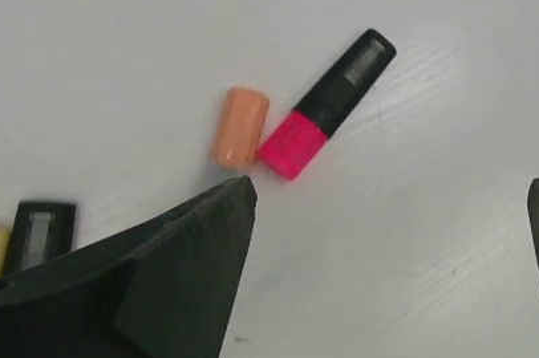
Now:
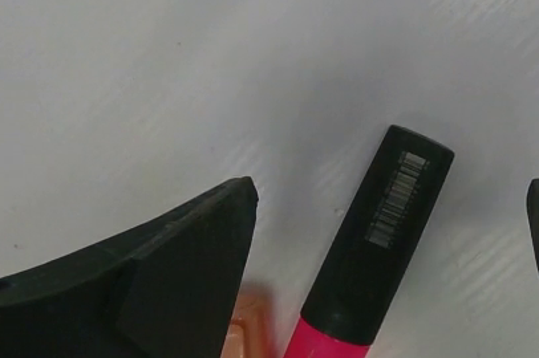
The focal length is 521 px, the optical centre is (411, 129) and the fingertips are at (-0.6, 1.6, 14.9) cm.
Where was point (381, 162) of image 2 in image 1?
[357, 44]
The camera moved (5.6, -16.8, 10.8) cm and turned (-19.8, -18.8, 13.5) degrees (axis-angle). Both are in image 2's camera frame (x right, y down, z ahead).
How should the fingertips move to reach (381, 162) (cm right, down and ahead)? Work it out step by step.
Match in image 1: (357, 44)
Lens distortion: small
Corrected for the turn = (357, 44) rotated by (19.8, 18.8, -13.5) degrees = (489, -167)
Shift in y = -167 − 162 = -329 px
Pixels from centre = -167 − 129 = -296 px
Depth = (focal length × move down − pixels from centre × move ahead) / shift = (521 × (-16.8) − (-296) × 10.8) / (-329) = (-8752.8 − (-3196.8)) / (-329) = -5556 / (-329) = 16.9 cm
Right of the camera = (x − centre x) × depth / focal length = (381 − 411) × 16.9 / 521 = -1.0 cm
Down from the camera = (y − centre y) × depth / focal length = (162 − 129) × 16.9 / 521 = 1.1 cm
From the fingertips = (right, down, depth) − fingertips = (-1.0, 1.1, 16.9) − (-0.6, 1.6, 14.9) = (-0.4, -0.5, 2.0) cm
Between the fingers? no
